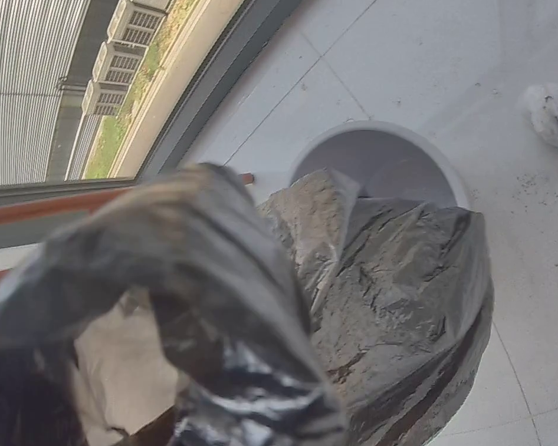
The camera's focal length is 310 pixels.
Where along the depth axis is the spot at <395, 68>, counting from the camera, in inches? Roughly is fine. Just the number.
19
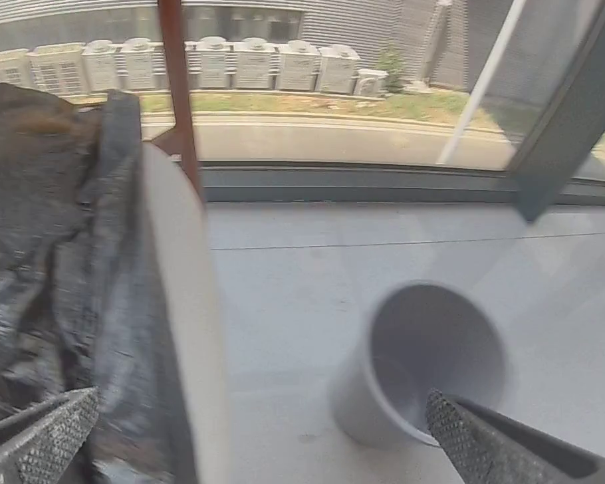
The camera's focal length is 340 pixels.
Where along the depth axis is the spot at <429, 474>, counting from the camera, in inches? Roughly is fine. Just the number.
22
